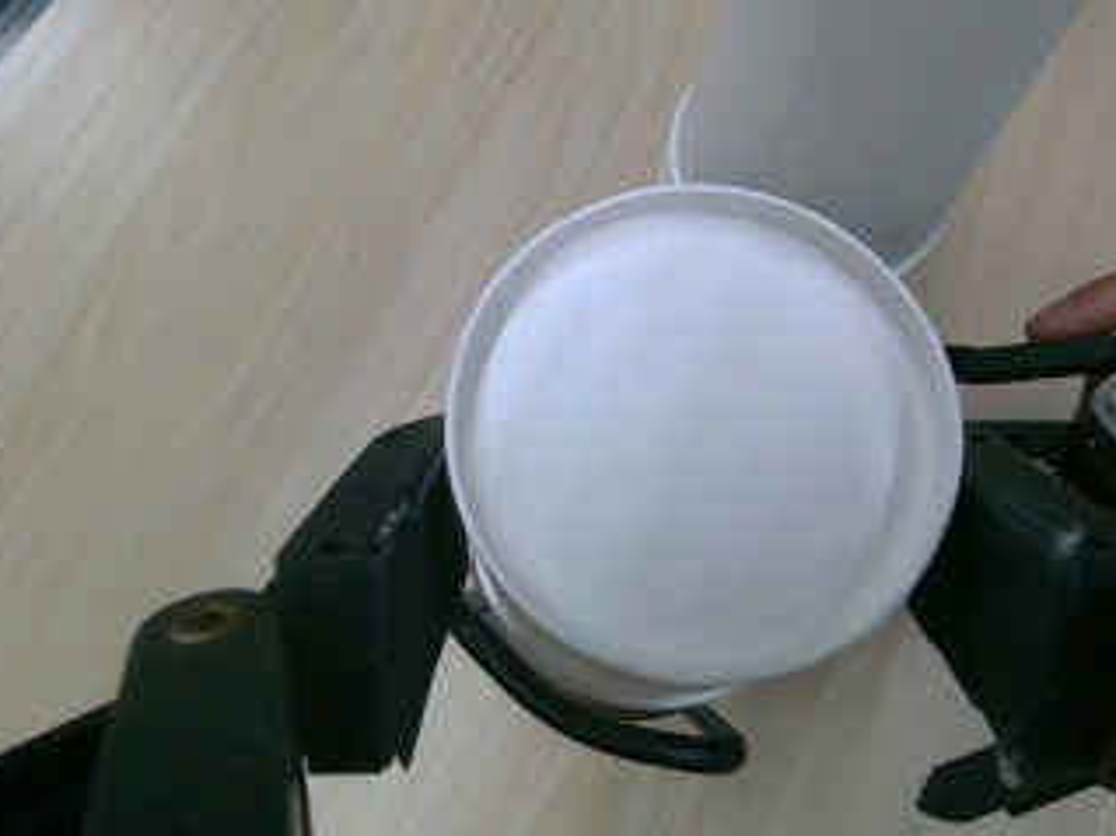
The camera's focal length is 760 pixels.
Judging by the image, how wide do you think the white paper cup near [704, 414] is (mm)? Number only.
54
